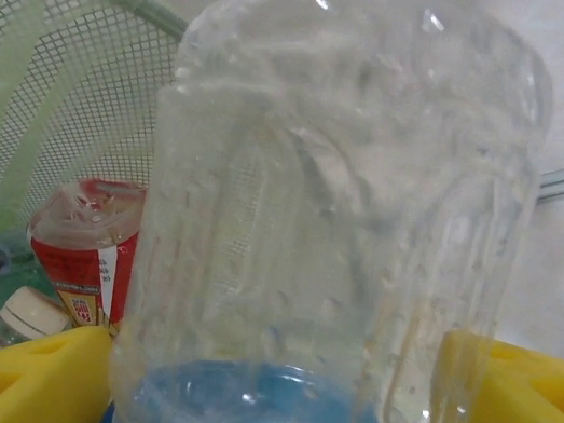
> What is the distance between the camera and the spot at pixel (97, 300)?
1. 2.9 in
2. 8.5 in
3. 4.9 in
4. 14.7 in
2
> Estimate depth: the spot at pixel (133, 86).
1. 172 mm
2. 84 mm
1
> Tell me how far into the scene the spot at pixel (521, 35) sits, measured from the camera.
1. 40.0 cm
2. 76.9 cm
1
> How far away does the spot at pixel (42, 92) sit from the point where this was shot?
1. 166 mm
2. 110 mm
1
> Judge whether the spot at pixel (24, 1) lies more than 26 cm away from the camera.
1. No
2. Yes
1
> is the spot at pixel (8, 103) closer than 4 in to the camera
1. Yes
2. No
2
